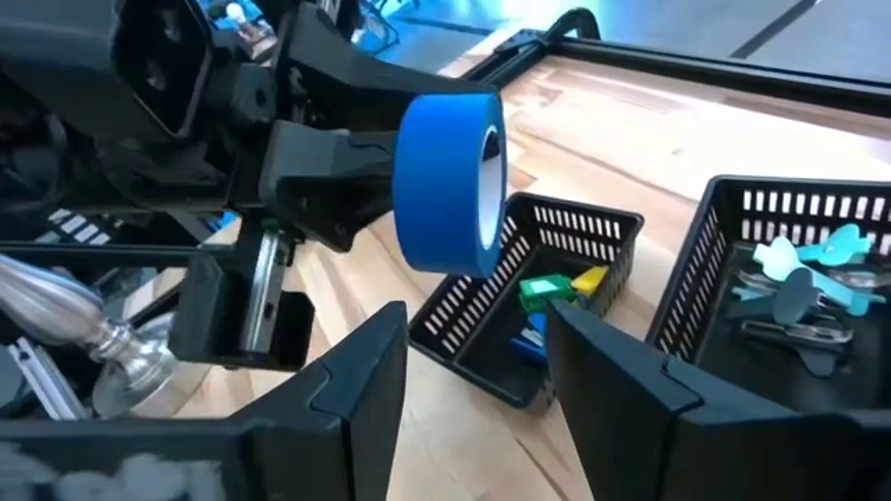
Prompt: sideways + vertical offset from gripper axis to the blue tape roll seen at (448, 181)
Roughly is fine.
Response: 0.01 metres left, then 0.03 metres up.

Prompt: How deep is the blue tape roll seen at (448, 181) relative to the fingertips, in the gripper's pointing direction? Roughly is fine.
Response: Approximately 0.03 metres.

